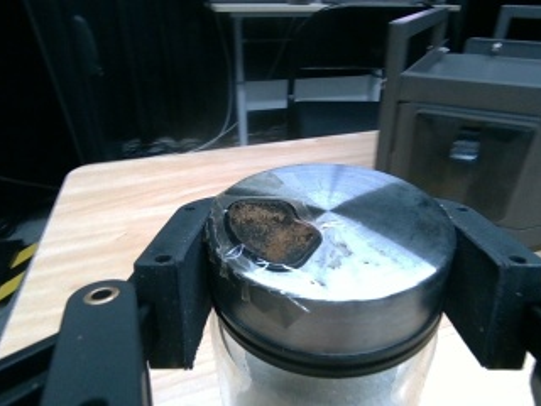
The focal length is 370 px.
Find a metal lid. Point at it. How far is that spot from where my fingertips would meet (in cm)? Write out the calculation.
Where the fingertips would meet: pixel (315, 227), depth ≈ 11.4 cm
Metal lid: pixel (332, 239), depth ≈ 7.5 cm
Ahead = object depth − fingertip depth = 7.5 − 11.4 = -3.9 cm
Right of the fingertips ≈ 0.0 cm
Down from the fingertips ≈ 0.0 cm
Distance = √(ahead² + right² + down²) = √((-3.9)² + 0.0² + 0.0²) = 3.9 cm
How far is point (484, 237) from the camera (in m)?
0.078
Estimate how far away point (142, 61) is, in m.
1.966
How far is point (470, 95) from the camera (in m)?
0.237
